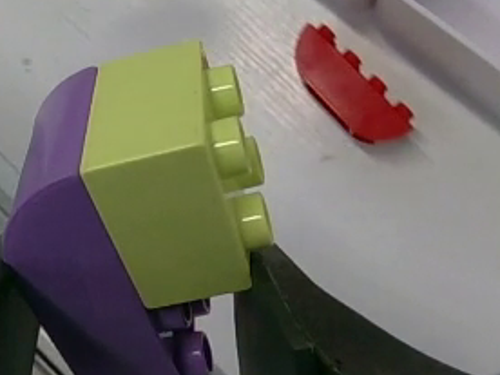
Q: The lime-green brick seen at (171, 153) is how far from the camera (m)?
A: 0.102 meters
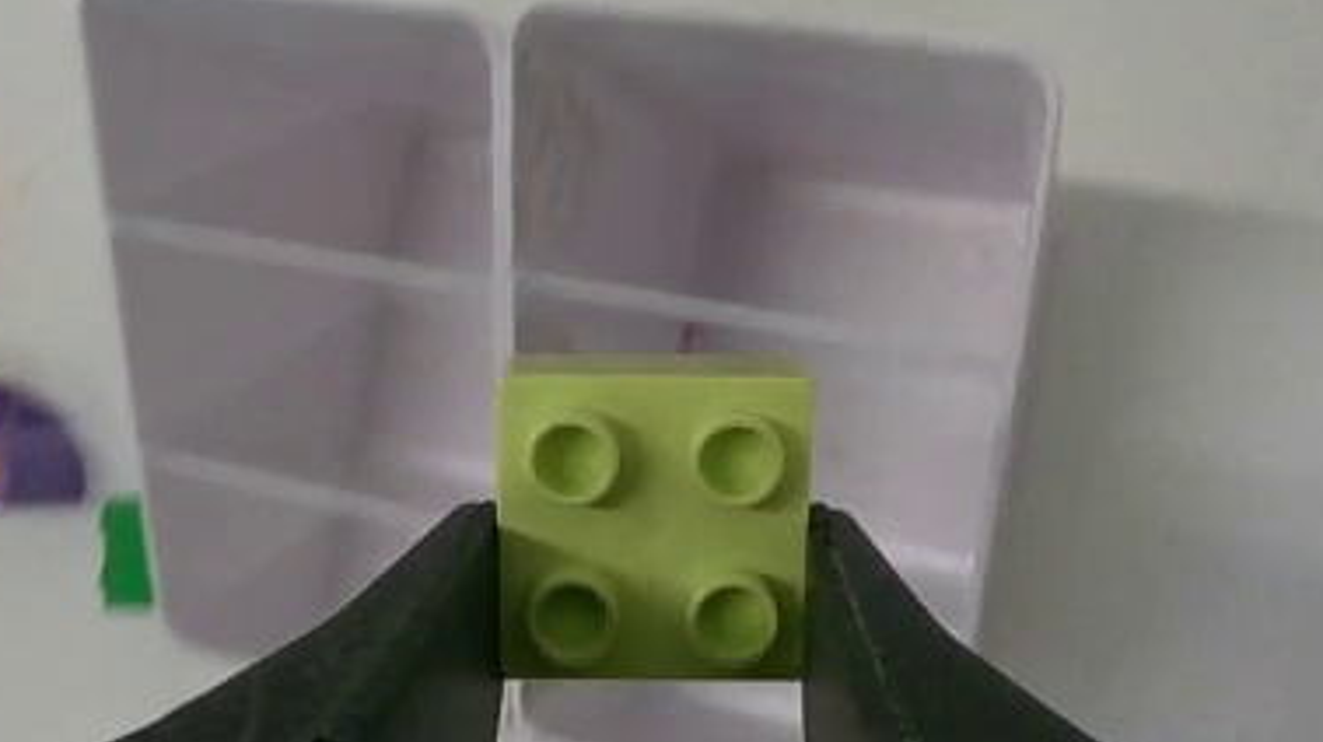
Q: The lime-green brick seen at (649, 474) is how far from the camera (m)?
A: 0.137 meters
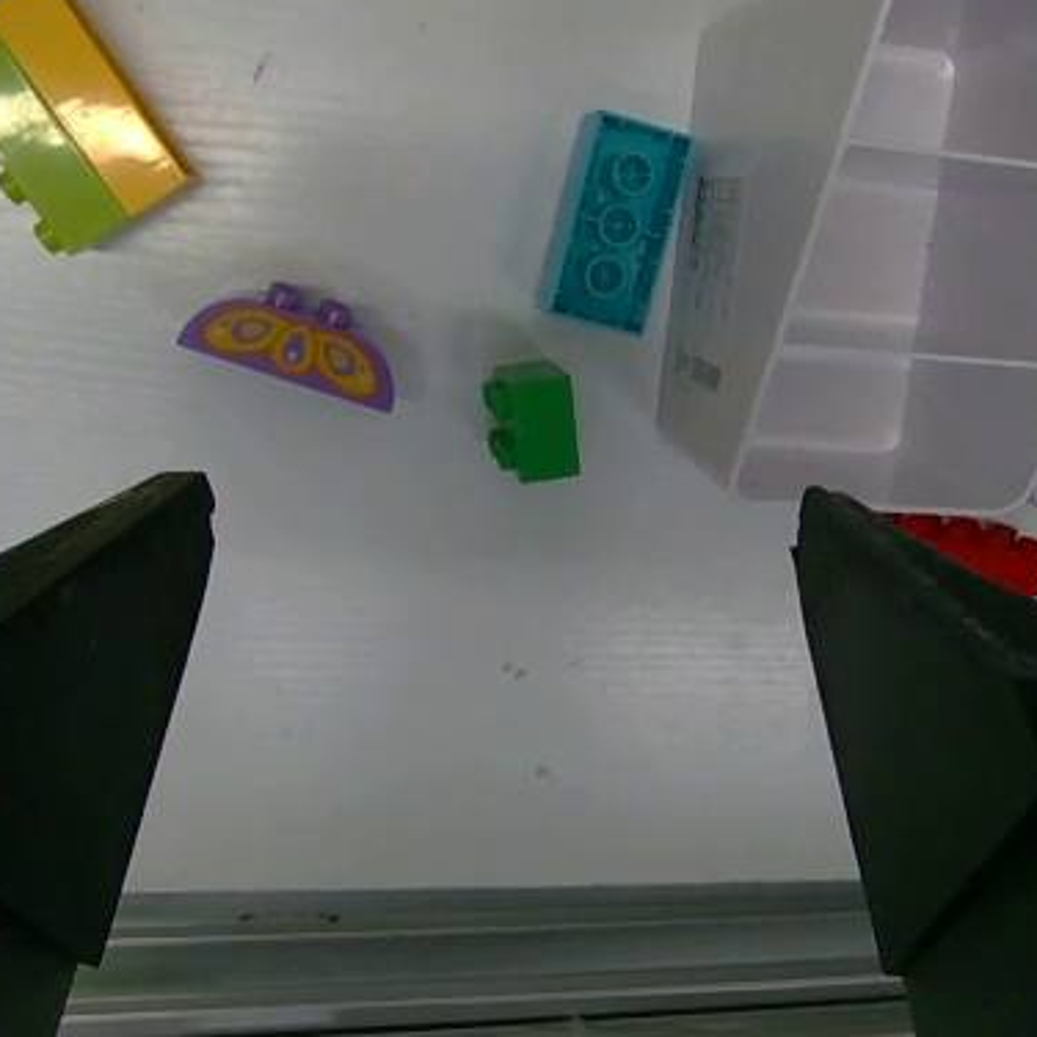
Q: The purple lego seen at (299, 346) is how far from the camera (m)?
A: 0.308 meters
